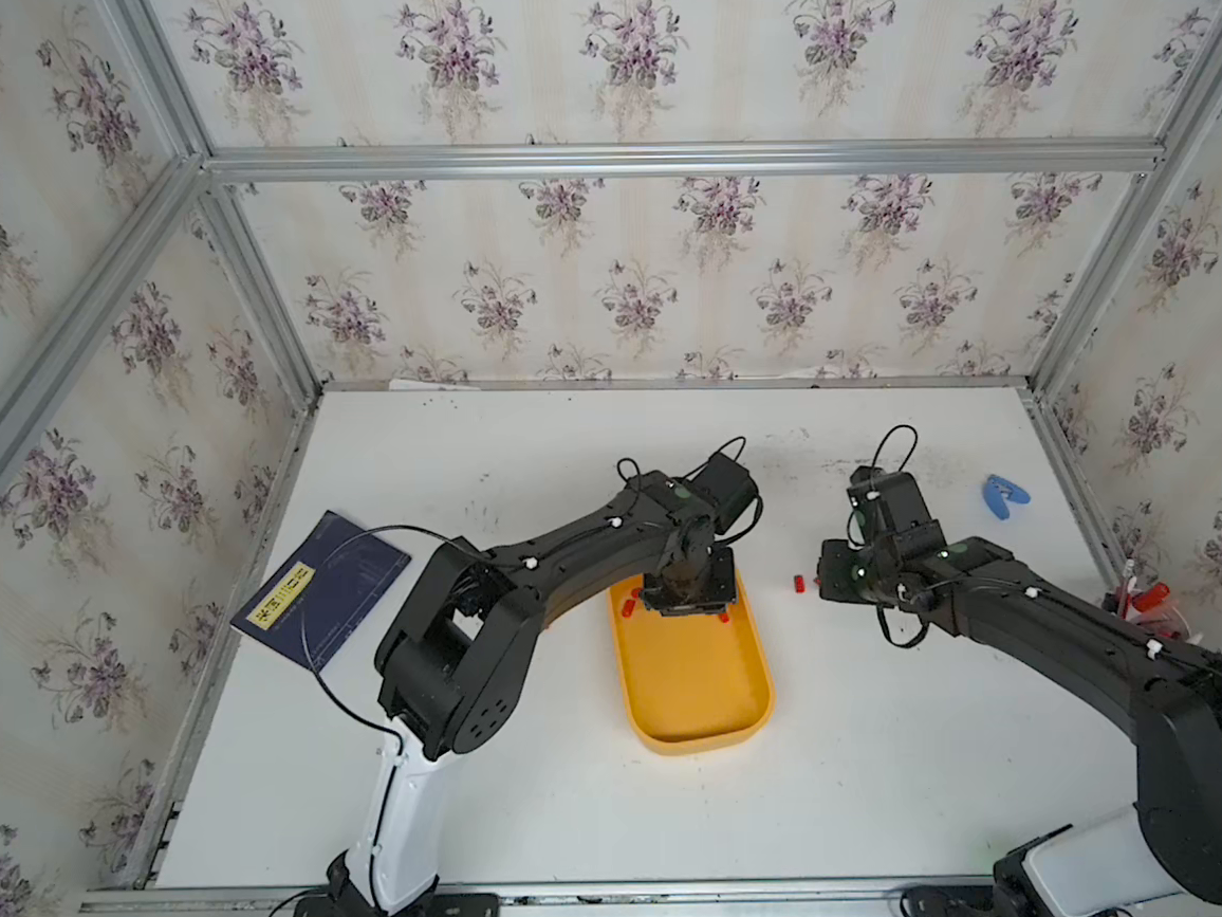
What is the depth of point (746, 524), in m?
0.80
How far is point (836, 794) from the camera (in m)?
0.84
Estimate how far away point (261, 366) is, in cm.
114.6
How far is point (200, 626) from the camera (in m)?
0.98
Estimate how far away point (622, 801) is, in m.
0.83
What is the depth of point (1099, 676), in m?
0.51
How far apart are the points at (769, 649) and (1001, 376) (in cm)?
66.1
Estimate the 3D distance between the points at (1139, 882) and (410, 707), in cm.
52.2
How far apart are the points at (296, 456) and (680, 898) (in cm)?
84.4
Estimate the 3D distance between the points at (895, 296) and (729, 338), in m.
0.26
